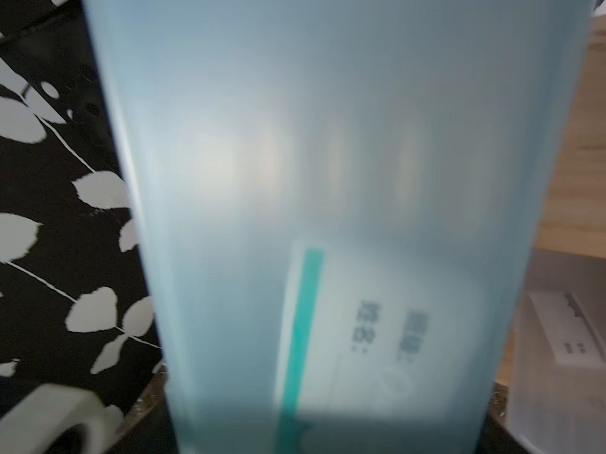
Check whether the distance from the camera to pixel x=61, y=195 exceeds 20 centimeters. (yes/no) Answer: Yes
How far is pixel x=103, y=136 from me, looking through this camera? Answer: 49.0 centimeters
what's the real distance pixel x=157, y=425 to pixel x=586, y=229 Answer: 16.2 centimeters
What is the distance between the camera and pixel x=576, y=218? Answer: 10.2 centimeters
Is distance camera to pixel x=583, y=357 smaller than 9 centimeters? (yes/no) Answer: No
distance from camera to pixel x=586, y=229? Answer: 9.9 centimeters
